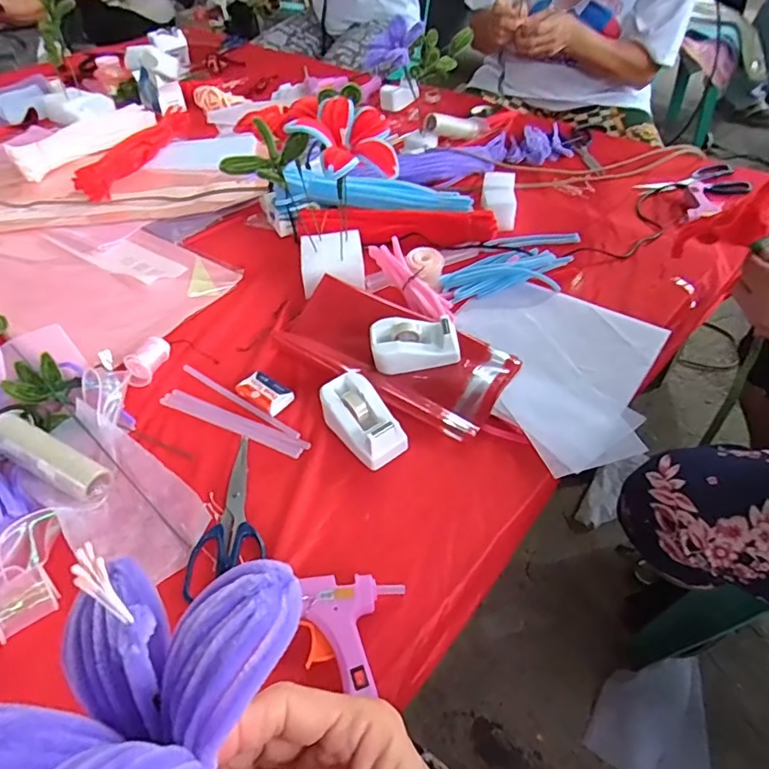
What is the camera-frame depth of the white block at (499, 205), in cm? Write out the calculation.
Edges: (500, 171), (500, 231)
Physical span across the view: about 9.6 cm
Span in pixels = 231 - 171 = 60 px
Focal length: about 530 px
Depth = focal length * physical span / span in pixels = 530 * 9.6 / 60 = 84.8 cm
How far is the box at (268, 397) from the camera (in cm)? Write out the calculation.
Edges: (242, 379), (287, 407)
Physical span across the view: about 6.1 cm
Span in pixels = sqrt((287 - 242)^2 + (407 - 379)^2) = 53 px
Depth = focal length * physical span / span in pixels = 530 * 6.1 / 53 = 61.0 cm
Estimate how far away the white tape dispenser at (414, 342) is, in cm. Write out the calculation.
Edges: (371, 350), (457, 335)
Physical span across the view: about 10.4 cm
Span in pixels = sqrt((457 - 371)^2 + (350 - 335)^2) = 87 px
Depth = focal length * physical span / span in pixels = 530 * 10.4 / 87 = 63.4 cm
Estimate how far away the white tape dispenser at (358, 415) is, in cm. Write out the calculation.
Edges: (331, 380), (389, 462)
Physical span across the view: about 10.7 cm
Span in pixels = sqrt((389 - 331)^2 + (462 - 380)^2) = 100 px
Depth = focal length * physical span / span in pixels = 530 * 10.7 / 100 = 56.7 cm
